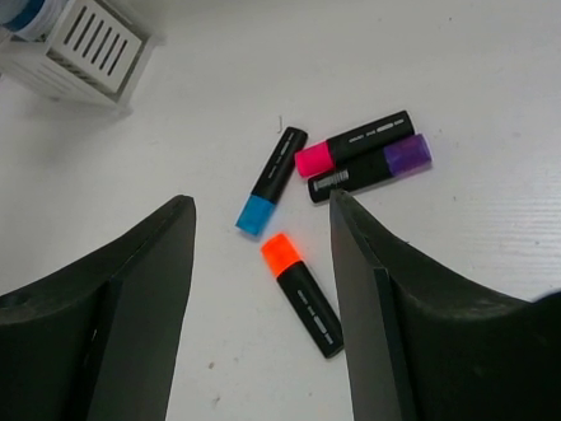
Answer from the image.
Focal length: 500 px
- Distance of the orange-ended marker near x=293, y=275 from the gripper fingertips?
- about 26.6 centimeters
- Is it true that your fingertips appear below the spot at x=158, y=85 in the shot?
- yes
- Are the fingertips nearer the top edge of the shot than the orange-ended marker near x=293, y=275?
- yes
